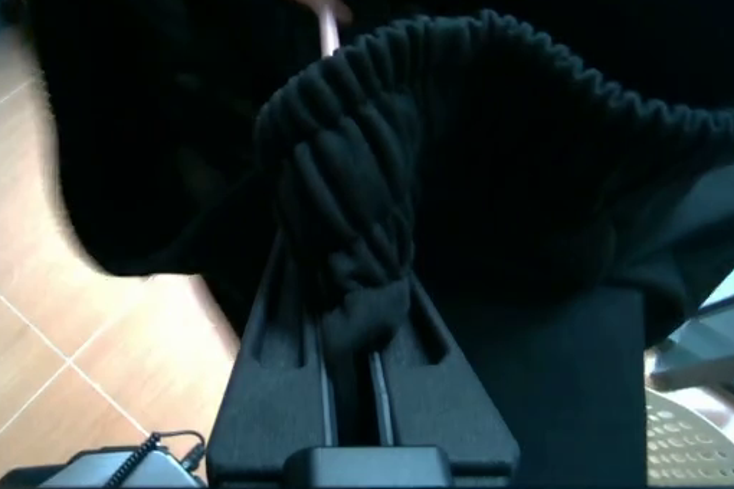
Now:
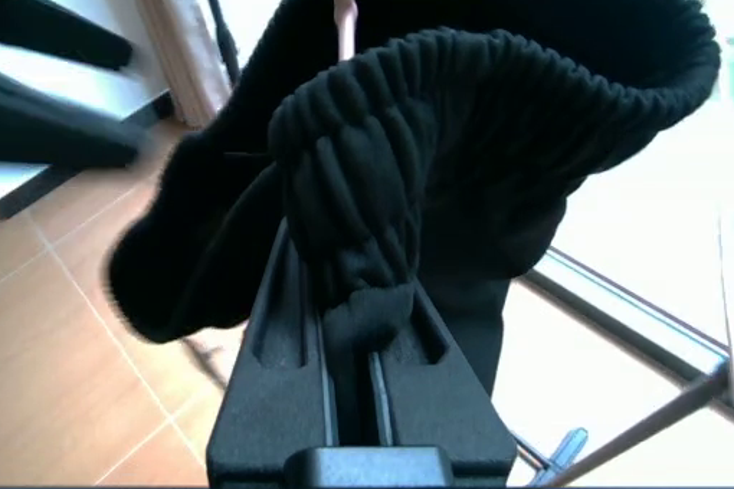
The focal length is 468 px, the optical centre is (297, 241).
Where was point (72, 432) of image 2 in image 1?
out of view
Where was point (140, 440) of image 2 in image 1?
[37, 388]
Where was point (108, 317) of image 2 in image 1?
out of view
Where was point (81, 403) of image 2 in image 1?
out of view
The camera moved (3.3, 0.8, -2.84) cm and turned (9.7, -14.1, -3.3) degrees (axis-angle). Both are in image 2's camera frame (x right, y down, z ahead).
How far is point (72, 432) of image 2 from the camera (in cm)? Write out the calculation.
Same point in image 1: out of view, so can't triangulate
Estimated depth ≈ 123.6 cm
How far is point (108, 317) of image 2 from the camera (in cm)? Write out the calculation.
Same point in image 1: out of view, so can't triangulate
Estimated depth ≈ 143.2 cm
